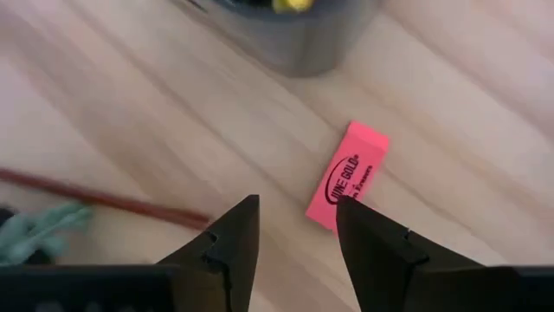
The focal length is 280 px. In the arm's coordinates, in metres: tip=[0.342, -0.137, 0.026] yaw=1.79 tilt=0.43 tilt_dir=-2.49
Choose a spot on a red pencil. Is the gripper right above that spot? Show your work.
Red pencil: at (103, 199)
Where the gripper would land: (307, 196)
Gap right in the image ~ -0.113 m
Gap up in the image ~ -0.003 m
Image right, in the arm's axes = (cos(yaw), sin(yaw)) = (cos(1.79), sin(1.79)) = (-0.217, 0.976)
Image up, in the arm's axes = (-sin(yaw), cos(yaw)) = (-0.976, -0.217)
Move = gap right * image right + gap up * image up = -0.113 * (-0.217, 0.976) + (-0.003) * (-0.976, -0.217) = (0.027, -0.110) m
Goal = tip + move = (0.342, -0.137) + (0.027, -0.110) = (0.369, -0.247) m
Distance to move = sqrt(0.027**2 + (-0.110)**2) = 0.113 m
Lined up (within 0.02 m)? 0.113 >= 0.02, so no
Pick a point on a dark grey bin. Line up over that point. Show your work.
Dark grey bin: at (293, 31)
Where the gripper would land: (307, 196)
Gap right in the image ~ -0.006 m
Gap up in the image ~ 0.083 m
Image right, in the arm's axes = (cos(yaw), sin(yaw)) = (cos(1.79), sin(1.79)) = (-0.217, 0.976)
Image up, in the arm's axes = (-sin(yaw), cos(yaw)) = (-0.976, -0.217)
Move = gap right * image right + gap up * image up = -0.006 * (-0.217, 0.976) + 0.083 * (-0.976, -0.217) = (-0.080, -0.024) m
Goal = tip + move = (0.342, -0.137) + (-0.080, -0.024) = (0.262, -0.161) m
Distance to move = sqrt((-0.080)**2 + (-0.024)**2) = 0.084 m
Already lined up (within 0.02 m)? 0.084 >= 0.02, so no
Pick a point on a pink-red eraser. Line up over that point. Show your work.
Pink-red eraser: at (346, 177)
Where the gripper would land: (307, 196)
Gap right in the image ~ 0.019 m
Gap up in the image ~ 0.010 m
Image right, in the arm's axes = (cos(yaw), sin(yaw)) = (cos(1.79), sin(1.79)) = (-0.217, 0.976)
Image up, in the arm's axes = (-sin(yaw), cos(yaw)) = (-0.976, -0.217)
Move = gap right * image right + gap up * image up = 0.019 * (-0.217, 0.976) + 0.010 * (-0.976, -0.217) = (-0.014, 0.016) m
Goal = tip + move = (0.342, -0.137) + (-0.014, 0.016) = (0.328, -0.121) m
Distance to move = sqrt((-0.014)**2 + 0.016**2) = 0.021 m
Already lined up (within 0.02 m)? 0.021 >= 0.02, so no
